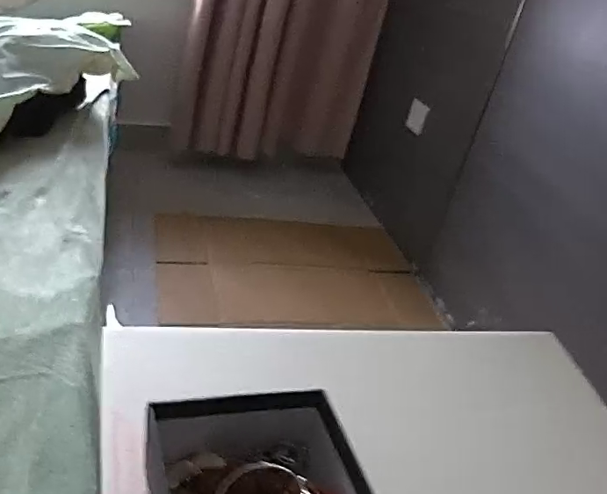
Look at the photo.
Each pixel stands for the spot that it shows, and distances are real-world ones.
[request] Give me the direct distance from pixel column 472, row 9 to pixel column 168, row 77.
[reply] 0.935 m
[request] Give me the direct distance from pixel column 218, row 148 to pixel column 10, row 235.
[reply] 1.263 m
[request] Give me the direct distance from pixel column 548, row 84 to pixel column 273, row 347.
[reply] 0.880 m
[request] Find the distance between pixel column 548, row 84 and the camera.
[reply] 0.987 m
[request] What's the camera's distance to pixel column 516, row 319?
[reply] 1.034 m
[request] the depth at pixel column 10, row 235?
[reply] 0.469 m
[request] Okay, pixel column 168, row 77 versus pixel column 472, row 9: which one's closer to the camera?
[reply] pixel column 472, row 9
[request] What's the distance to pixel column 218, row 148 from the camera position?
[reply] 1.697 m
